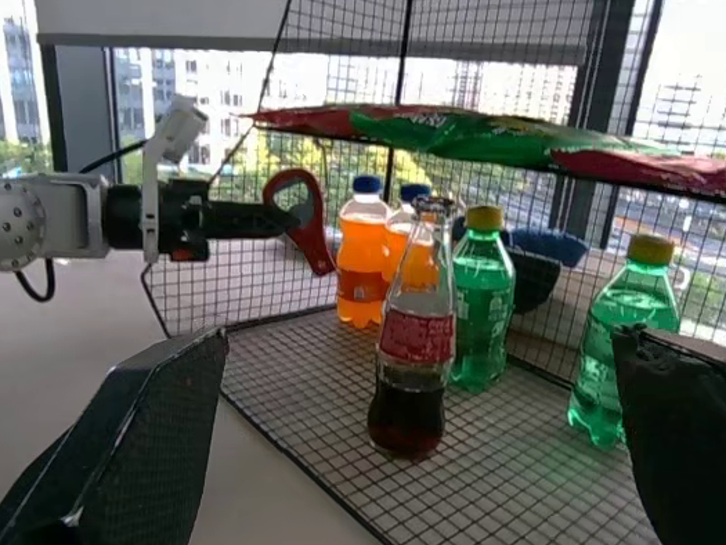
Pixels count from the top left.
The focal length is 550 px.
Q: Work out which of point (x=183, y=392) and point (x=444, y=114) is closer to the camera.
A: point (x=183, y=392)
Q: Which is closer to the camera if you compare point (x=401, y=540) and point (x=599, y=47)?
A: point (x=401, y=540)
Q: From the camera, how far is point (x=320, y=403) (centimetres)? Round it. Digits only.
A: 41
Q: Could you work out the distance between point (x=183, y=392) and point (x=111, y=468) (centimetres)? Round it. Digits only.
A: 2
Q: So how far away from us is point (x=111, y=468) in this picture (centimetres)? Round it. Digits only.
A: 6
Q: Find the distance between point (x=393, y=488) and the camera. Answer in centimetres. Round it. Digits only.
A: 33
Q: Determine the distance from point (x=320, y=403) to point (x=393, y=488). Answer in centimetres. Round it. Digits only.
A: 10
